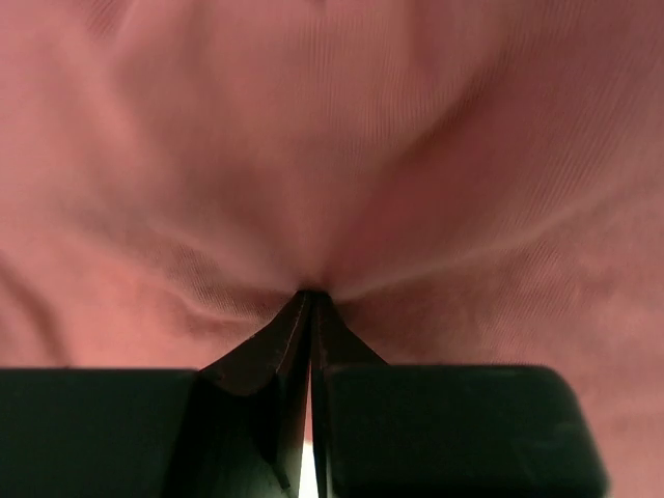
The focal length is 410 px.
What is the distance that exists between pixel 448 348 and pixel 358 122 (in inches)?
3.08

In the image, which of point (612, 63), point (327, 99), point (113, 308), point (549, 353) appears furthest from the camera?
point (113, 308)

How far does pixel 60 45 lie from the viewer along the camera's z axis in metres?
0.111

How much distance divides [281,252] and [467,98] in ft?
0.239

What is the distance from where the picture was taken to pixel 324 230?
0.128 meters

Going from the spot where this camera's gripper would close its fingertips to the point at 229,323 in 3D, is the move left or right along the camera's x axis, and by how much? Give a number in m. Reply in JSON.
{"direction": "left", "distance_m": 0.032}

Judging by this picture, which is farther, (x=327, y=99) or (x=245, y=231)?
(x=245, y=231)

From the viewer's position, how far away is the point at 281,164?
118 mm

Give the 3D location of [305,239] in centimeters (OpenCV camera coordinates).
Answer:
(-0.7, -0.5, 13.1)

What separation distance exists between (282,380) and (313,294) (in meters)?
0.067

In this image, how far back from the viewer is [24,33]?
112 mm

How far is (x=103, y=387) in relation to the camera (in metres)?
0.033

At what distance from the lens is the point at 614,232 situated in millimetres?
105

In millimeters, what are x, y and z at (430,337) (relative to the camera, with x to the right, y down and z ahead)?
(34, 27, 135)

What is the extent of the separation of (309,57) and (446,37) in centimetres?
3.3

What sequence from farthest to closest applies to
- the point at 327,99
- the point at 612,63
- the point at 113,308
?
the point at 113,308
the point at 327,99
the point at 612,63

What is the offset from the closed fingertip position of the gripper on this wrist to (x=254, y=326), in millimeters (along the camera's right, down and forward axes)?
(-23, 10, 6)

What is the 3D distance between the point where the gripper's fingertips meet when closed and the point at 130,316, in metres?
0.077

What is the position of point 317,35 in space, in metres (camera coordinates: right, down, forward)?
(-0.002, -0.053, 0.097)

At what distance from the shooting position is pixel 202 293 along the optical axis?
0.147 metres

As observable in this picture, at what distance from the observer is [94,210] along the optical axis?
0.441 feet

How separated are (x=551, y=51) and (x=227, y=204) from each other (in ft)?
0.309

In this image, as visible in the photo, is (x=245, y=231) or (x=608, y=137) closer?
(x=608, y=137)

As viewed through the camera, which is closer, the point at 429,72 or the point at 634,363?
the point at 429,72

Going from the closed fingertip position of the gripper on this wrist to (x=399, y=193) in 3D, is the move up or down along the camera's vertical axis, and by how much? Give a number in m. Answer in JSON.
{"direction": "up", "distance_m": 0.035}

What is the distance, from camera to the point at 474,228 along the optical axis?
0.362 ft

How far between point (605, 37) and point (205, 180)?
4.14 inches
